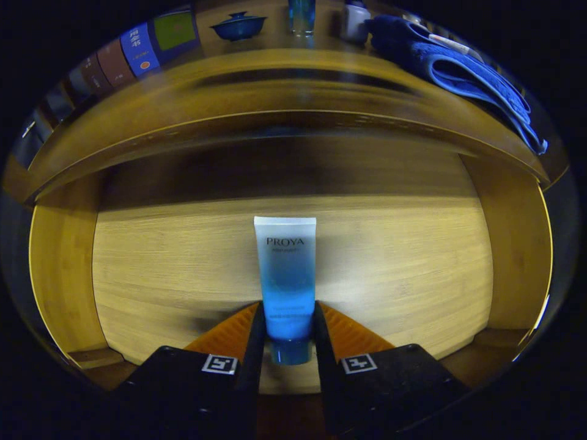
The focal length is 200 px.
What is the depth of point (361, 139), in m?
0.185
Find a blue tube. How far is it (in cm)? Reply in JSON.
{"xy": [284, 234], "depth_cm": 11.6}
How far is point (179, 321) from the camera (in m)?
0.141
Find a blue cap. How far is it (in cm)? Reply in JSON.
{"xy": [290, 350], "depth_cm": 11.7}
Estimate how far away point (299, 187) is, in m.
0.171
